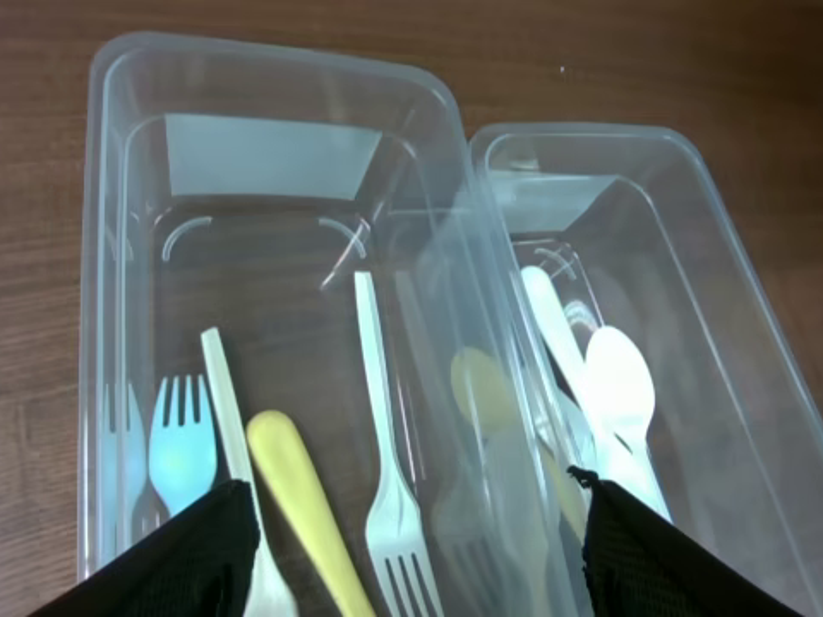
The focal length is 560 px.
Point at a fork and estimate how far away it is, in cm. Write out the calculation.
Position in the image: (180, 434)
Edge pixels: (150, 445), (215, 445)
Size in the image = 215 - 150 = 65 px
Actual size: about 2.5 cm
Depth = focal length * actual size / size in the image = 560 * 2.5 / 65 = 21.5 cm
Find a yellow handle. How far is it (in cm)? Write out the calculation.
Position in the image: (276, 446)
Edge pixels: (292, 526), (329, 508)
Size in the image = sqrt((329 - 292)^2 + (526 - 508)^2) = 41 px
Actual size: about 1.7 cm
Depth = focal length * actual size / size in the image = 560 * 1.7 / 41 = 23.2 cm
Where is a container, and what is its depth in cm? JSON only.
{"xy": [600, 187], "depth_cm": 30.0}
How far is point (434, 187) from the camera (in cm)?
25.0
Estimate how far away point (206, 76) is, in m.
0.201
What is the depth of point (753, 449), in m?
0.276
